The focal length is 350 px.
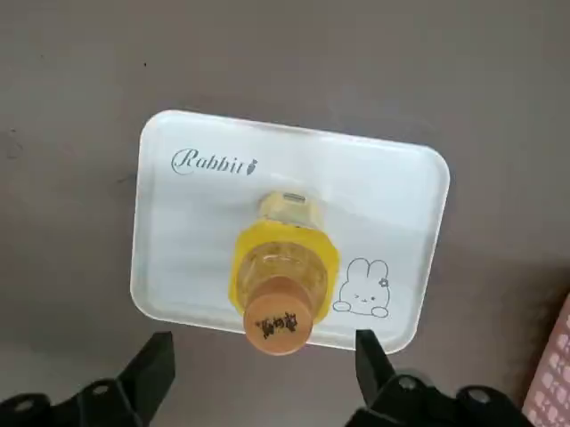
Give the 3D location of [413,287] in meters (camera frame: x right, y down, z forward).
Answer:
(0.134, 0.077, 0.362)

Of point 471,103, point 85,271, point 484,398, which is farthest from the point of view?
point 85,271

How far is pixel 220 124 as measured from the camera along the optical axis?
0.34m

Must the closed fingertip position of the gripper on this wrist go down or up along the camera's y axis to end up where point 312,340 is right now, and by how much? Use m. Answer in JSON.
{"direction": "down", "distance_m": 0.083}

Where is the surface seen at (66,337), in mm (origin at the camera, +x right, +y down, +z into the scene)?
(-251, 140, 390)

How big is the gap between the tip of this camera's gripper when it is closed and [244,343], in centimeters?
24.6

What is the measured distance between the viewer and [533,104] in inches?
12.88

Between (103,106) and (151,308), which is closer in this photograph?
(103,106)

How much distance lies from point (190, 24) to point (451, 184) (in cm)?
30.0

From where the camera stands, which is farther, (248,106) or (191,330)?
(191,330)

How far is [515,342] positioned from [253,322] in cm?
35.3

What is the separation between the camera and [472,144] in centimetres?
33.6

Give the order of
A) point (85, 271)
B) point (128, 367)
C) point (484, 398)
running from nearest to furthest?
1. point (484, 398)
2. point (128, 367)
3. point (85, 271)

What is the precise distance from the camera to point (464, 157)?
33.8 cm

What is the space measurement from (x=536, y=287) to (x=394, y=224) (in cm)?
16.5

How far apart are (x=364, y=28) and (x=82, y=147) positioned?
0.30 m

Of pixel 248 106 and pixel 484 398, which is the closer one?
pixel 484 398

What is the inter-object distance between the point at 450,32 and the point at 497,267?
23.8cm

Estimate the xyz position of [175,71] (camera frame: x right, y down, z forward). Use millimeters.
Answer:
(-108, -141, 337)

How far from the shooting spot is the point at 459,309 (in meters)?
0.36

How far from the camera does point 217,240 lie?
36.2 cm

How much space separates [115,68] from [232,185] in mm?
163

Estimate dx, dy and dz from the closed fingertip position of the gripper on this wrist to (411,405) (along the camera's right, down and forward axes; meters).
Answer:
(0.041, -0.005, -0.067)

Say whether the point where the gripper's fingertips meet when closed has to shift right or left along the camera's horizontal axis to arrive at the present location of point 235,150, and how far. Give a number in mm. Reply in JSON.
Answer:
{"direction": "left", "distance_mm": 42}

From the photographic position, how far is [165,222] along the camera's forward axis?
0.36 metres

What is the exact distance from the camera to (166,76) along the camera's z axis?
0.34m

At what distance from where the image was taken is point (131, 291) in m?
0.37
